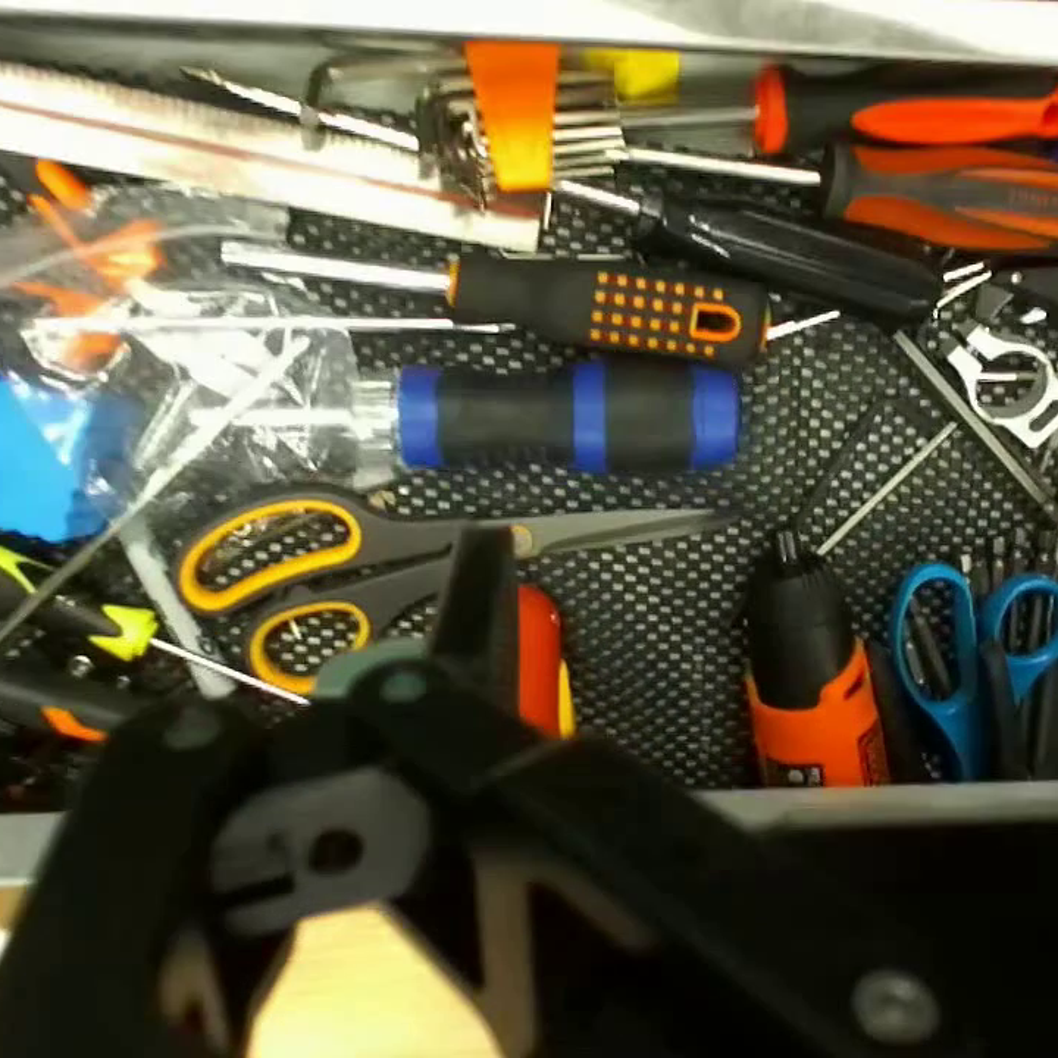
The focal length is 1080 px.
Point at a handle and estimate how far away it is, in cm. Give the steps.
Location: (606, 306)
Edges: (452, 279), (766, 329)
Size in the image = √((766 − 452)² + (329 − 279)²) = 318 px
Real size ≈ 12.5 cm
Depth = focal length × real size / size in the image = 1080 × 12.5 / 318 = 42.5 cm
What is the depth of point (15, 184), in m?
0.410
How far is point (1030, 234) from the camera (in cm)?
42.4
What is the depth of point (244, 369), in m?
0.420
